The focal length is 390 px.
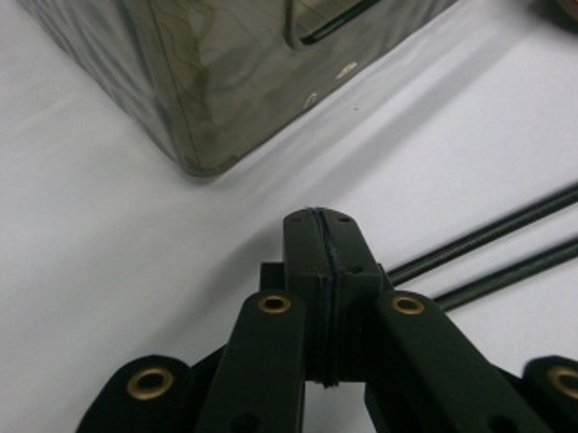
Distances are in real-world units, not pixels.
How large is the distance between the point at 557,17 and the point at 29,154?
0.209 m

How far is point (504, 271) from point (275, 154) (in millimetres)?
80

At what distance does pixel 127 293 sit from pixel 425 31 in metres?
0.147

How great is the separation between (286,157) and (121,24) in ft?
0.219

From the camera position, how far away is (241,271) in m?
0.116

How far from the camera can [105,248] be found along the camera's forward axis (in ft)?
0.388

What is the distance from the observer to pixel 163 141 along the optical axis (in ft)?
0.393

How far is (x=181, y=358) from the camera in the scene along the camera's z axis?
106mm

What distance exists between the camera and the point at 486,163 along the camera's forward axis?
13.3 cm

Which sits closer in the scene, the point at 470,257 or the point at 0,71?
the point at 470,257

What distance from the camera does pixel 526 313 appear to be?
0.114 metres

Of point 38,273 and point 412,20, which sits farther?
point 412,20

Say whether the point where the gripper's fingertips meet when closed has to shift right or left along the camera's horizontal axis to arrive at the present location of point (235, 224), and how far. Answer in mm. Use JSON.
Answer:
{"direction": "left", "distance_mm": 24}

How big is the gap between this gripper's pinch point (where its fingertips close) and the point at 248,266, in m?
0.021

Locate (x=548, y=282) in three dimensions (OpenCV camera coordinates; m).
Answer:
(0.077, 0.020, 0.117)

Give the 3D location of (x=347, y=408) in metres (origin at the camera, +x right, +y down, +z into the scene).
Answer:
(0.014, 0.048, 0.097)

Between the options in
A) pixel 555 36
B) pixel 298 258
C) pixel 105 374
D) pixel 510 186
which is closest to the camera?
pixel 298 258

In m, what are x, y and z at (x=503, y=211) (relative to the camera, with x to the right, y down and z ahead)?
(0.069, -0.001, 0.126)

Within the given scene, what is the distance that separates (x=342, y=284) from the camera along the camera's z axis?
0.076 metres

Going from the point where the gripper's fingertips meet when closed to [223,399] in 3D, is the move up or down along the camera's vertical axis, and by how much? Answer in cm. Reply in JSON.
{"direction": "down", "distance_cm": 1.7}

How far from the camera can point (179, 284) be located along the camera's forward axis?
0.375 feet

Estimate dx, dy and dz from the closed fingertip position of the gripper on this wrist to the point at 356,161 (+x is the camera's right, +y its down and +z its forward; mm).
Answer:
(15, -26, 19)

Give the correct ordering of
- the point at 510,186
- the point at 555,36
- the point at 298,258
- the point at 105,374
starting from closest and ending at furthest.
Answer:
the point at 298,258 → the point at 105,374 → the point at 510,186 → the point at 555,36

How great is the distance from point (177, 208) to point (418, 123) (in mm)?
88

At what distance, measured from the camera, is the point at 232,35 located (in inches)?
3.27
